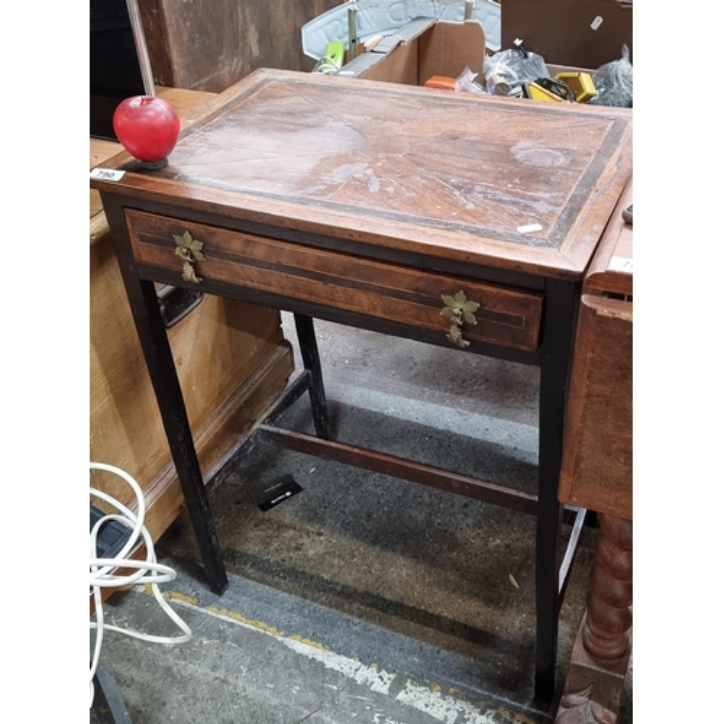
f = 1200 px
The real width of the red apple at 146,126 is roughly 8 cm.
Judging from the image, the brass hardware at 459,316 is about 6 cm long.
The red apple at 146,126 lies at roughly 149 cm from the camera.
Checking the brass hardware at 459,316 against the cardboard box at 422,52, the one with less depth is the brass hardware.
